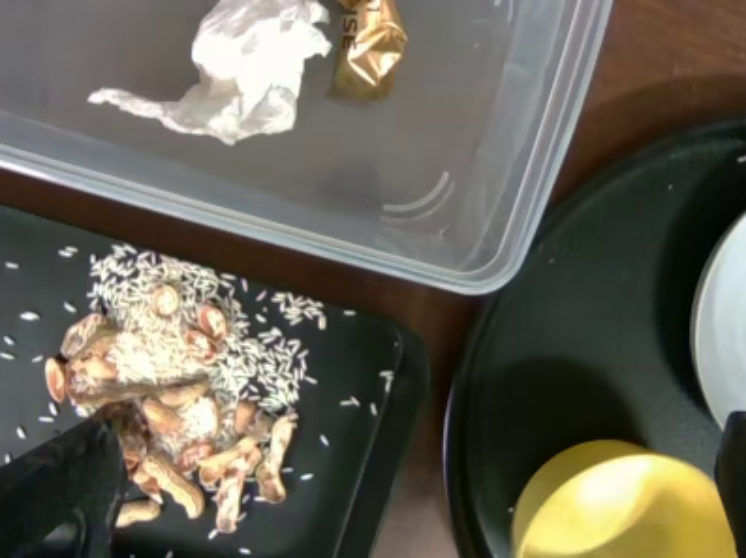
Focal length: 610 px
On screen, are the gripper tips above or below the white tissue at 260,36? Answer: The gripper tips appear below the white tissue at 260,36 in the camera image.
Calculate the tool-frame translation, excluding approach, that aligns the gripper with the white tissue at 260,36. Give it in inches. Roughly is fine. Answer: The lateral and vertical move bringing the gripper in line with the white tissue is 3 in to the left and 1 in up.
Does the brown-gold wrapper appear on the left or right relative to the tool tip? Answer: The brown-gold wrapper lies to the gripper's left.
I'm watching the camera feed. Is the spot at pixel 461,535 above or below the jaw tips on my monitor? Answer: The spot at pixel 461,535 appears below the jaw tips in the picture.
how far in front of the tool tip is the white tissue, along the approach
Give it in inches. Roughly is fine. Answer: In the pointing direction, the distance still to close between the jaws and the white tissue is 8 in.
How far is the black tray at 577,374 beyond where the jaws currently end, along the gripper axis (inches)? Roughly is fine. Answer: For the fingertips to be even with the black tray at 577,374, the arm must advance 8 in.
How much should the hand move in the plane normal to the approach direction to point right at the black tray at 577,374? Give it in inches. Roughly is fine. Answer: To line the gripper up with the black tray at 577,374 in its own frame, it should move 3 in to the right and 6 in down.
